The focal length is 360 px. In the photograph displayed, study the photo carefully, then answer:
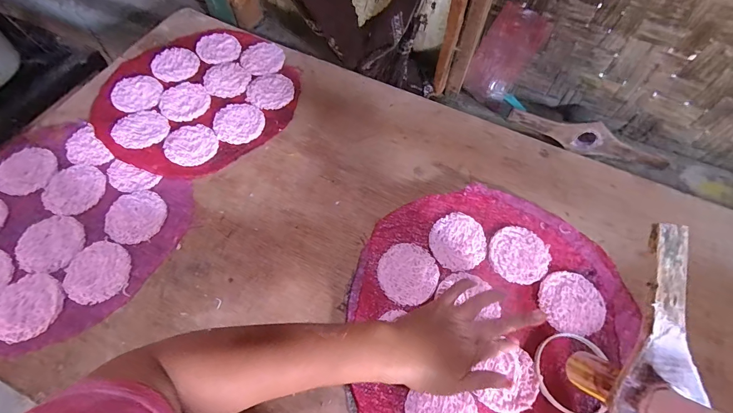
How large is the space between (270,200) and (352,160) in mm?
147

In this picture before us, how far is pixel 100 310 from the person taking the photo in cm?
45.8

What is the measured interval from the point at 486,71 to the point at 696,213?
16.57 inches

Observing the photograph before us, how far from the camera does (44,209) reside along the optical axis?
50.9 cm

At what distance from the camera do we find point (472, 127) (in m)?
0.625

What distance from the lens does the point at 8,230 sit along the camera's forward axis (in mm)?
490

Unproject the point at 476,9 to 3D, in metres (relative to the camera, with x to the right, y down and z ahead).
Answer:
(0.179, -0.320, 0.581)

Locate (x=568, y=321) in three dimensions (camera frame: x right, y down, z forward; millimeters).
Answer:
(255, 145, 452)

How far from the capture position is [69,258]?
1.577ft

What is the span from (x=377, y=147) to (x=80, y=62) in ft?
2.279

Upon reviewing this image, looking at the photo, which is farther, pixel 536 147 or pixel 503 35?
pixel 503 35

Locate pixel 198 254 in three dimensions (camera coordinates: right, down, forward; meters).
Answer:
(-0.234, 0.066, 0.495)

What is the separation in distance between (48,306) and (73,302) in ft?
0.080

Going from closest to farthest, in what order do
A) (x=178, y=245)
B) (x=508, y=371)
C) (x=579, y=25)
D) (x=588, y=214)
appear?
(x=508, y=371) → (x=178, y=245) → (x=588, y=214) → (x=579, y=25)

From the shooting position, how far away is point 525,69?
28.00 inches

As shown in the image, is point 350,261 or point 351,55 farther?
point 351,55

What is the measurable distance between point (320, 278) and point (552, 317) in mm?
306

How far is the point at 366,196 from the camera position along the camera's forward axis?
55.8 centimetres

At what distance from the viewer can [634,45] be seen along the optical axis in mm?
599

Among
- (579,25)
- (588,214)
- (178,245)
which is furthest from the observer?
(579,25)

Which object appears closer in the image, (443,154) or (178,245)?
(178,245)

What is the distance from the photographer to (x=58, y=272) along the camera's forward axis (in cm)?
47.4

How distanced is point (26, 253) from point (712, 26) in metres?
1.021
